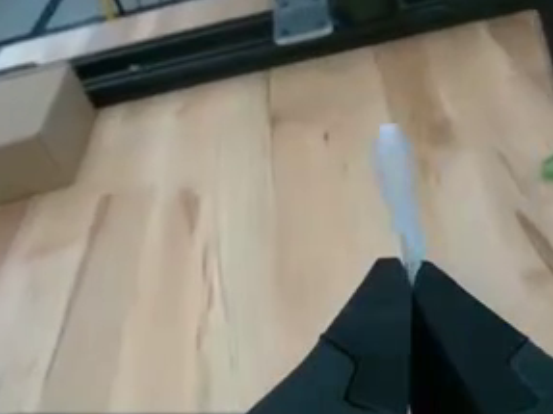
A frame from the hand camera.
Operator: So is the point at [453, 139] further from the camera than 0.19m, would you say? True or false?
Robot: true
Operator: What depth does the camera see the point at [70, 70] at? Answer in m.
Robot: About 0.539m.
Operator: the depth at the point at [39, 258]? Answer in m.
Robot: 0.442m from the camera.
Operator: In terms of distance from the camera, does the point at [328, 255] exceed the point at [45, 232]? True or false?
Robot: false
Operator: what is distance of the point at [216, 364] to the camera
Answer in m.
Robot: I'd estimate 0.338m.
